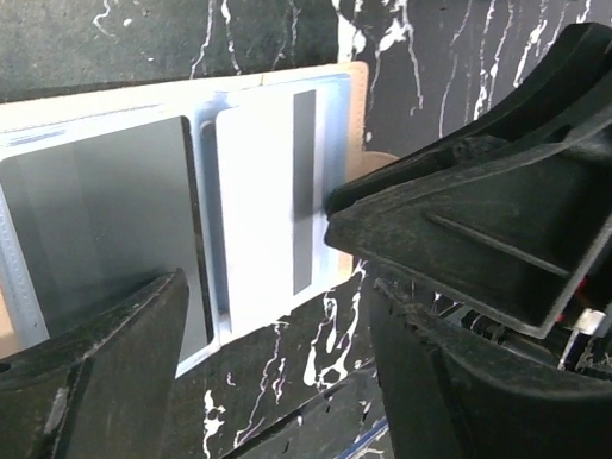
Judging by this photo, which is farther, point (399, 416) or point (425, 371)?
point (399, 416)

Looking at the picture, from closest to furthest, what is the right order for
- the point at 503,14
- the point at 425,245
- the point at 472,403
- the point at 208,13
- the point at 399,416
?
the point at 472,403 < the point at 399,416 < the point at 208,13 < the point at 425,245 < the point at 503,14

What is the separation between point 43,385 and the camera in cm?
6.2

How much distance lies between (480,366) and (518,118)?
5.04 inches

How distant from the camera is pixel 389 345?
121 mm

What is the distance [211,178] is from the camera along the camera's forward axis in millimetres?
147

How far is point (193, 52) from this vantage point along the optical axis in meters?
0.139

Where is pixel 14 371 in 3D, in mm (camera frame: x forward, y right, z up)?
(72, -46, -23)

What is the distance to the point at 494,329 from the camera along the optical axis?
45.7cm

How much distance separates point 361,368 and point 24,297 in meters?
0.220

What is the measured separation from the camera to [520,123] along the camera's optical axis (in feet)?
0.585

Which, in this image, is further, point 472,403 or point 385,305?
point 385,305

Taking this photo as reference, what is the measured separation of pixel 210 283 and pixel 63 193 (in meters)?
0.062

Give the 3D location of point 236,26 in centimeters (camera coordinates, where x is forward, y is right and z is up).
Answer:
(14.7, -2.2, 6.5)

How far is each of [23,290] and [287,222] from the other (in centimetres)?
9.5

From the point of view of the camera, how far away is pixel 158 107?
128 mm

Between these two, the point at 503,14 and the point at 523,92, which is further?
the point at 503,14

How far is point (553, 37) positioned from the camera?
33.8 centimetres

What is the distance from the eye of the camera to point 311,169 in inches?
7.14

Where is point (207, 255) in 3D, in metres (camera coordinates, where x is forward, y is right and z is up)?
(0.156, -0.033, -0.009)

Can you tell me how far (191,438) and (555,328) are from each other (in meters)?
0.364

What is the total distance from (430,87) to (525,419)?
213 millimetres

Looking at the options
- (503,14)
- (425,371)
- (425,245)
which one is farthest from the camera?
(503,14)
